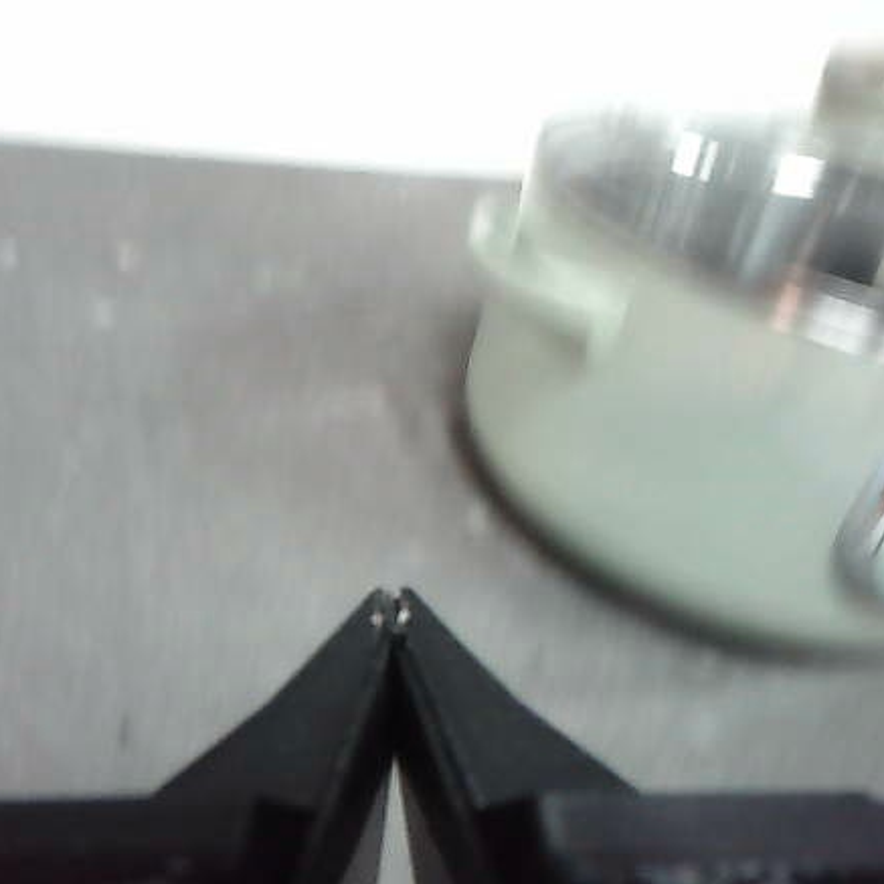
Measured from the camera, the pot seen at (741,456) is 305mm away.
Aligning the TCP with the pot seen at (741,456) requires a shift to the right.
